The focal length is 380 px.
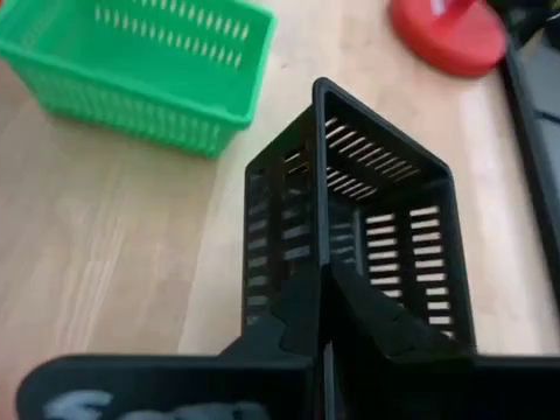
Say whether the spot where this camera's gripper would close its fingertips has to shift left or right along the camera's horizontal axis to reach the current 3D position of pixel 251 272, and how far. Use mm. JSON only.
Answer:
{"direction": "left", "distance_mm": 22}

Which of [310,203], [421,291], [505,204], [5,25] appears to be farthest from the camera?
[505,204]

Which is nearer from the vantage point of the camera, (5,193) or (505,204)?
(5,193)

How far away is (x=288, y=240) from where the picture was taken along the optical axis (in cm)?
13.1

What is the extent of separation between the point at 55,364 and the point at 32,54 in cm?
22.0

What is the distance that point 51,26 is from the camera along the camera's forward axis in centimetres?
24.5

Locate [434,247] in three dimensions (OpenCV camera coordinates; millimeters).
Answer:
(74, 18, 182)

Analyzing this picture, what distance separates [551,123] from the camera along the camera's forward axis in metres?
1.857

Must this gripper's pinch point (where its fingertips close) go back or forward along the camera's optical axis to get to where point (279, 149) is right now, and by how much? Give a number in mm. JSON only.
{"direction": "forward", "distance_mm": 39}

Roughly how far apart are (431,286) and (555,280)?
0.697 ft

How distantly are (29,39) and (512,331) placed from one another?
0.384 metres

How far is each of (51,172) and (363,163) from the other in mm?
192

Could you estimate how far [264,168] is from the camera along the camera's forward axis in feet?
0.508

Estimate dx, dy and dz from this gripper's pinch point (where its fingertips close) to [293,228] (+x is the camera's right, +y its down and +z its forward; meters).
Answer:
(-0.006, -0.013, 0.022)

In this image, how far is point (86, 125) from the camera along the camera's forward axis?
0.850 feet

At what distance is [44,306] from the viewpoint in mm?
204

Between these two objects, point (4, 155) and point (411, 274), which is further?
point (4, 155)

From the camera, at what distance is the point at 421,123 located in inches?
14.24

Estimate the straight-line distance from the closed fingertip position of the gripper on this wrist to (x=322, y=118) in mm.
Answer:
57

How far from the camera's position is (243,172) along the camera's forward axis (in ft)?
0.916

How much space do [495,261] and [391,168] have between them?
0.186 metres

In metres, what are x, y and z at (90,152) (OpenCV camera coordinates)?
(-0.125, -0.038, 0.252)

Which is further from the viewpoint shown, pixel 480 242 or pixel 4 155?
pixel 480 242

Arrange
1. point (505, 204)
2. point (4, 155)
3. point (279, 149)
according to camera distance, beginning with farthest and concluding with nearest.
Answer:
point (505, 204)
point (4, 155)
point (279, 149)

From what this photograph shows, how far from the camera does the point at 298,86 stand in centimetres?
33.6

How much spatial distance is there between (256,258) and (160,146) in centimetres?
15.7

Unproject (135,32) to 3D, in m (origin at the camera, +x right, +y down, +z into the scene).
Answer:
(-0.110, -0.136, 0.290)
